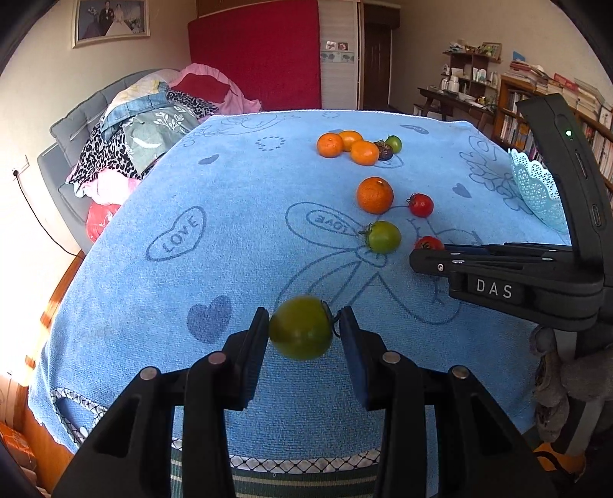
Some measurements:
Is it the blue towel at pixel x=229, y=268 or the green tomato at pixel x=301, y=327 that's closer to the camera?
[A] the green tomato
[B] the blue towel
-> A
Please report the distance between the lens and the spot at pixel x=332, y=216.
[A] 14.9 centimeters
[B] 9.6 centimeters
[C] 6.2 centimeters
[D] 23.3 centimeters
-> D
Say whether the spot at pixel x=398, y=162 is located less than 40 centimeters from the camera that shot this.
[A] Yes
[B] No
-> A
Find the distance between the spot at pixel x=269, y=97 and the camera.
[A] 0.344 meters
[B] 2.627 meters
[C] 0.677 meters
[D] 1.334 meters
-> B
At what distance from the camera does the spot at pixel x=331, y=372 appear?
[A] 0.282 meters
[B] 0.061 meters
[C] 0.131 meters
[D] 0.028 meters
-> C
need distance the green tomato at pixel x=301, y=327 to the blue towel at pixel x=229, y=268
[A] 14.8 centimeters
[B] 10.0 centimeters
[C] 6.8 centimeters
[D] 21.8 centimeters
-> B
